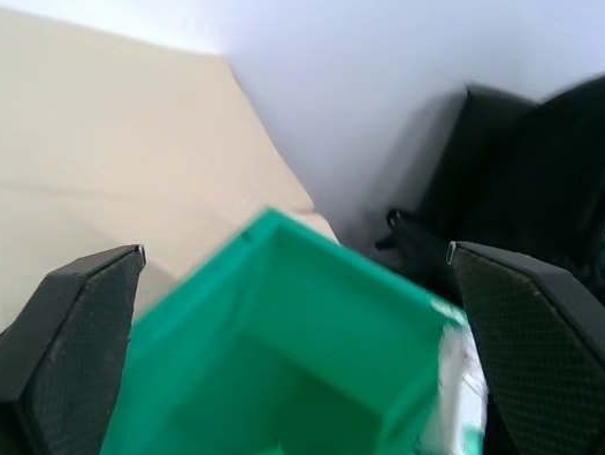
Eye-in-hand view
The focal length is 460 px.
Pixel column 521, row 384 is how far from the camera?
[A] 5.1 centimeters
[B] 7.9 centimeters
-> B
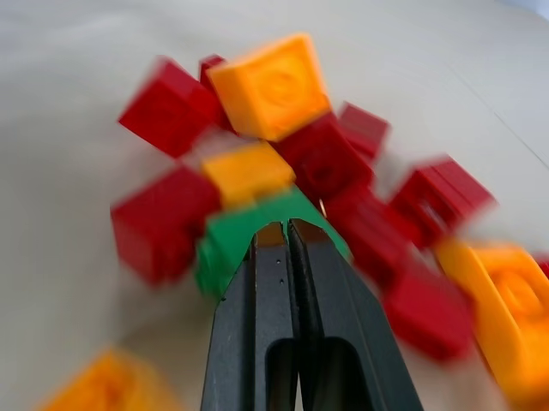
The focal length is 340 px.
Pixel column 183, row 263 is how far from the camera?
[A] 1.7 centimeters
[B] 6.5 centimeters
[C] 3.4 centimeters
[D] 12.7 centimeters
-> D
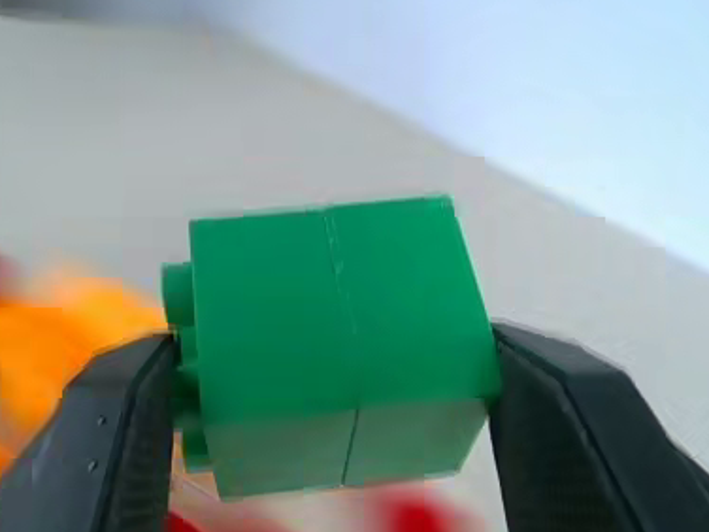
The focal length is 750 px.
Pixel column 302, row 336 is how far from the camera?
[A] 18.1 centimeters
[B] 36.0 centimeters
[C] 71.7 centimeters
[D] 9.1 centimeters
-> D
